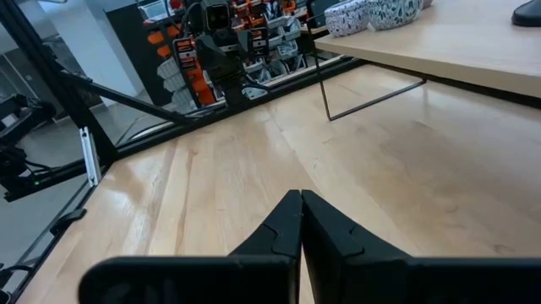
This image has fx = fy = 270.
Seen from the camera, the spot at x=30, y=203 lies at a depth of 68.7cm.
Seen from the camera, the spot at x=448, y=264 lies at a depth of 3.4cm.
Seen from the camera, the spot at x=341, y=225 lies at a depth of 7.3cm.
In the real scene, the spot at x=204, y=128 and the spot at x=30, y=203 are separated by 47.7cm, point to point.
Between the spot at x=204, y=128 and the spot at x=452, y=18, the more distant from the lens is the spot at x=204, y=128.
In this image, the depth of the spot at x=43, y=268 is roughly 40.0cm.
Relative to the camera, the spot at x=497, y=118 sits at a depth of 36.7cm.
